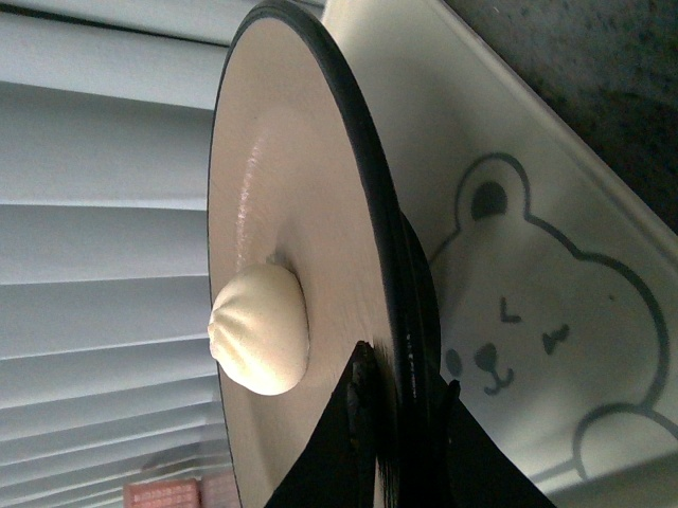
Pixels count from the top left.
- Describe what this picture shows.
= A black gripper holds the dark rim of a round, pinkish-beige disc with a cream bun-shaped piece at its centre, beside a pale tray with a bear drawing and in front of white blinds.
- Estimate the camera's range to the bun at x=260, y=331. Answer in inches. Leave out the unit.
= 6.4
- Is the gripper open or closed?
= It is closed on the edge of something.
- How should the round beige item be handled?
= Grip the rim firmly and keep it steady.
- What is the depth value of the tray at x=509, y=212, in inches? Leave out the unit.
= 5.1
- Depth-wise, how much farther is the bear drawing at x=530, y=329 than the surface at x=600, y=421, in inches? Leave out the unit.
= 0.8
